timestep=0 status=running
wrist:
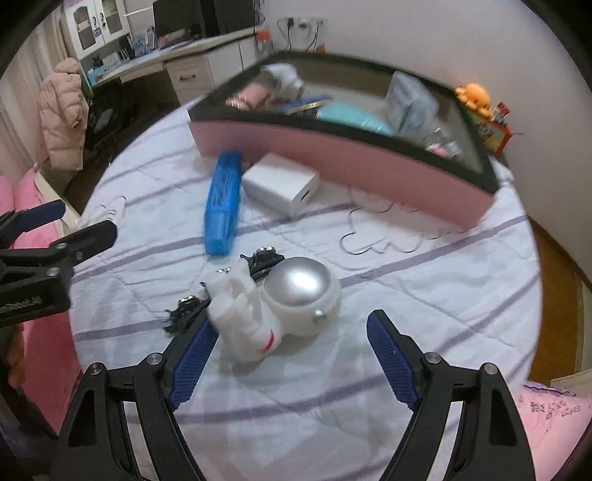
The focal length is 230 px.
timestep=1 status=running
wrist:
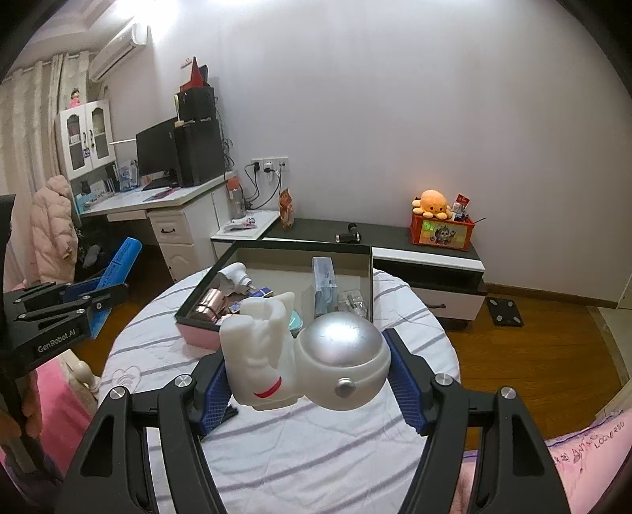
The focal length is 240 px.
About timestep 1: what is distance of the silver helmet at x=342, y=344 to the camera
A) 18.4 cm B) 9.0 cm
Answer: B)
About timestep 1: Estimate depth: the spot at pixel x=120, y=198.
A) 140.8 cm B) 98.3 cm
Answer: A)
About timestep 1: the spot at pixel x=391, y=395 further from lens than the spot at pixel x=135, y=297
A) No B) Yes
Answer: A)
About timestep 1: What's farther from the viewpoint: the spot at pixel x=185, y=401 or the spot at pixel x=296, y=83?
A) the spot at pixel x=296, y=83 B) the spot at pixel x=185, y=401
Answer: A)
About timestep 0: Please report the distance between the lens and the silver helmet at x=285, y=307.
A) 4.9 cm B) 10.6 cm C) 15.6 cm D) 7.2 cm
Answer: B)
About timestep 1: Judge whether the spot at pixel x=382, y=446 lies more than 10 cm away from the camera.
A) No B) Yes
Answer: B)
